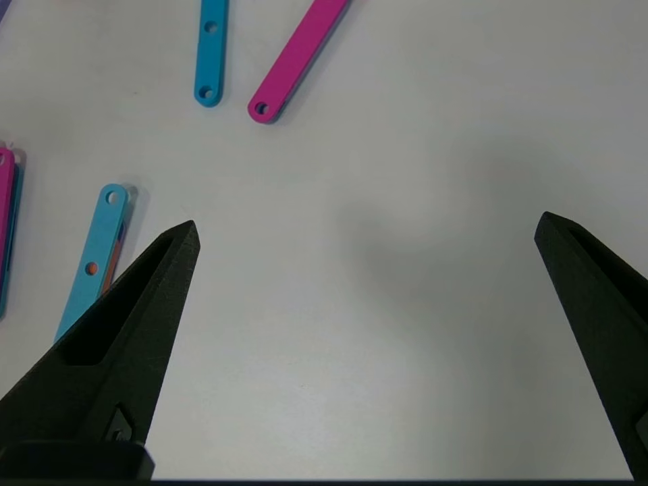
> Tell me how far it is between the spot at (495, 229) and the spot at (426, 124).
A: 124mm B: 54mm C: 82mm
C
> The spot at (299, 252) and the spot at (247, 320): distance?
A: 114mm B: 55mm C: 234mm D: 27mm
B
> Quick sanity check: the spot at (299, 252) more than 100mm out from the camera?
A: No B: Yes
B
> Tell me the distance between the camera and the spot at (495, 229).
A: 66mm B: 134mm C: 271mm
C
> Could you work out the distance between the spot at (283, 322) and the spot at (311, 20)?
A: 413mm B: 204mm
B
